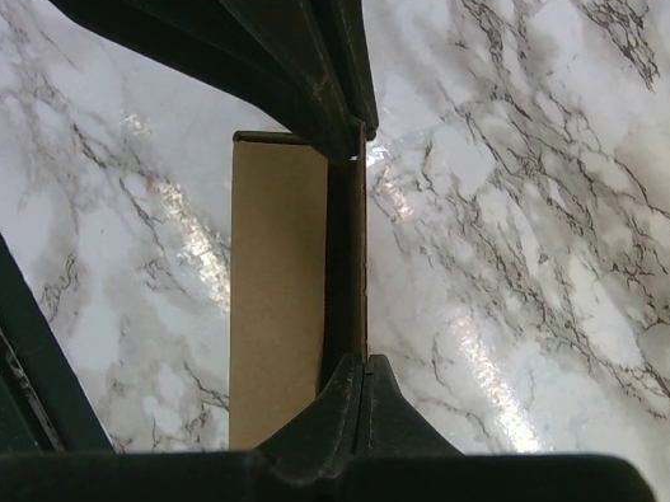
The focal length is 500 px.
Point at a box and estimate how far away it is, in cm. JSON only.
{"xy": [298, 203], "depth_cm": 15.7}
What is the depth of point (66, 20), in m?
0.283
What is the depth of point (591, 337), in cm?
29.3
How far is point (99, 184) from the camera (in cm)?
28.5
